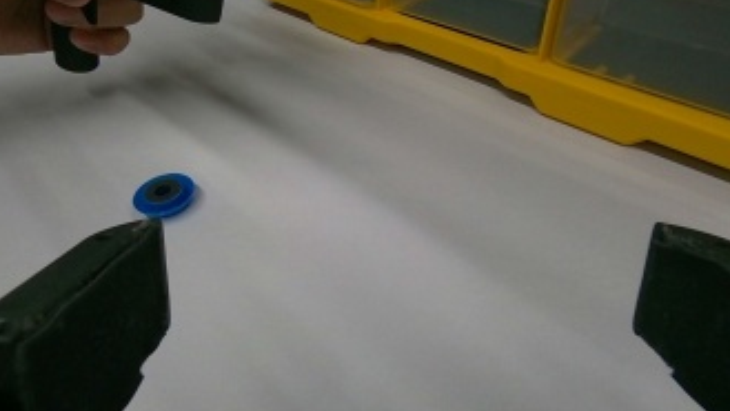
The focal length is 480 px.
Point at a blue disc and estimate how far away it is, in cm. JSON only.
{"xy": [165, 194], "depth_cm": 23.2}
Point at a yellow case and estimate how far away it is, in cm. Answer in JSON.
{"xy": [622, 114], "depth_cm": 23.8}
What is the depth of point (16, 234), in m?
0.227
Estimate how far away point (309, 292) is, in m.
0.193
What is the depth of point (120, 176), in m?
0.254
